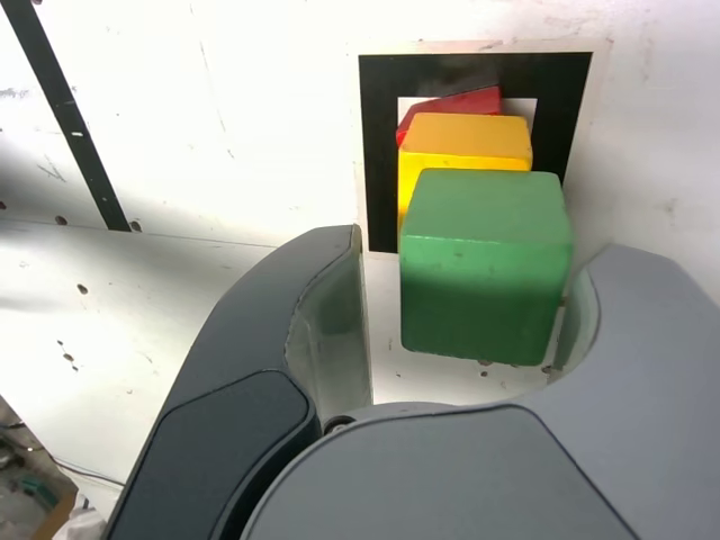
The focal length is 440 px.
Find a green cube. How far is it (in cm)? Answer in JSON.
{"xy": [486, 235], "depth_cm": 10.1}
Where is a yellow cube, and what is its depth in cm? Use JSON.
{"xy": [441, 141], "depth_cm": 14.1}
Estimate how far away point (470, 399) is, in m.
0.315
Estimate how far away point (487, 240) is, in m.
0.099
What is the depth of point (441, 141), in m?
0.141
